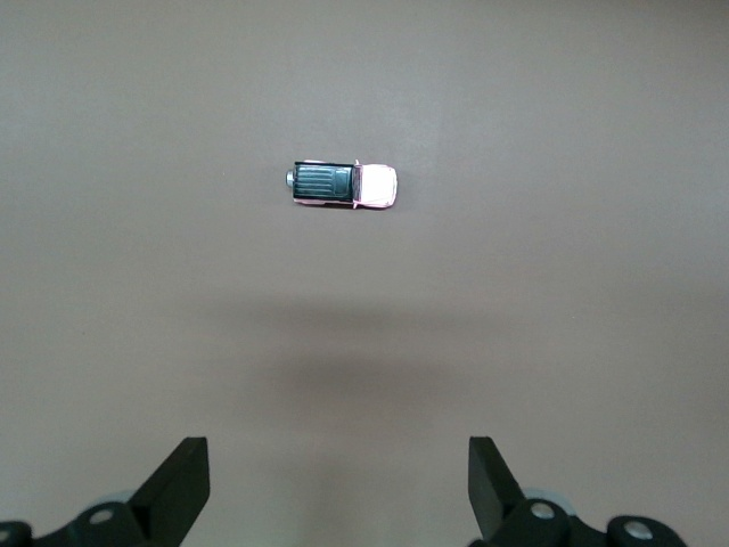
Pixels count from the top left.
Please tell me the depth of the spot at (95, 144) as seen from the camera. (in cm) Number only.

55.3

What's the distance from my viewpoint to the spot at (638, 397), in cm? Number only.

59.2

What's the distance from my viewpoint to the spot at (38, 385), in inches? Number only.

23.8

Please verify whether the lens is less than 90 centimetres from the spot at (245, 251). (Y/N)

Y

